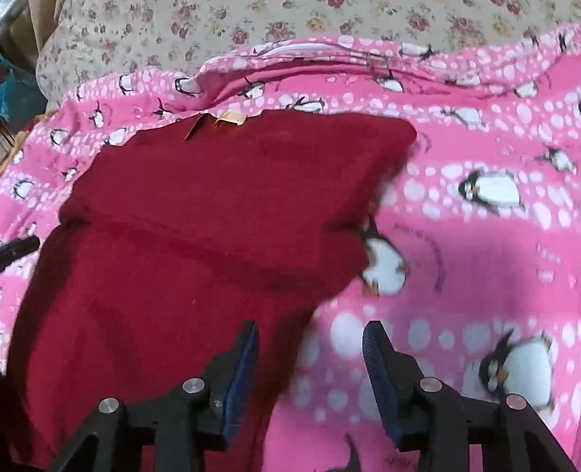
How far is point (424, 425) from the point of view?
0.060 meters

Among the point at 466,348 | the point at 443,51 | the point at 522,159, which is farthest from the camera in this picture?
the point at 443,51

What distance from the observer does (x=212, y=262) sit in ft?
0.616

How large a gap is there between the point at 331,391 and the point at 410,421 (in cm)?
7.8

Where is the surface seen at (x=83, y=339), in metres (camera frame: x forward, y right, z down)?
(0.189, -0.173, 0.082)

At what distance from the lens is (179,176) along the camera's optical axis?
253 millimetres

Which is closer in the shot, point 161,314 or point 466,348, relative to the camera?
point 466,348

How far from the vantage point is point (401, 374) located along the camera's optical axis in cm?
7.7

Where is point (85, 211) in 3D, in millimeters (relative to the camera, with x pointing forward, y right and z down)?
(278, -235, -32)

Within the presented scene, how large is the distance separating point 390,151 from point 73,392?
0.312 m

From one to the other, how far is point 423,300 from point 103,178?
0.350 m

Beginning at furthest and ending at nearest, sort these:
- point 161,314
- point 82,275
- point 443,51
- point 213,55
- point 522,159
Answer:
1. point 213,55
2. point 443,51
3. point 82,275
4. point 522,159
5. point 161,314

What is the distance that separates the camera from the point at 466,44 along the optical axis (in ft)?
0.899

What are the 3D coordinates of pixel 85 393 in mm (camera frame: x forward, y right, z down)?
(161, -160, 117)

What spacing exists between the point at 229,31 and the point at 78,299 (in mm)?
423

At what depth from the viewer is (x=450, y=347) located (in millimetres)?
129

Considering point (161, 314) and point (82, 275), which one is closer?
point (161, 314)

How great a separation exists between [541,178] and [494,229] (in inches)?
3.60

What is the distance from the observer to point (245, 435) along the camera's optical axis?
124mm

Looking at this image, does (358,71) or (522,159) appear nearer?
(522,159)

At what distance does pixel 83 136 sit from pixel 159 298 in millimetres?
529

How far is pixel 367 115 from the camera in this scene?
21.8cm

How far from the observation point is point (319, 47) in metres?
0.307
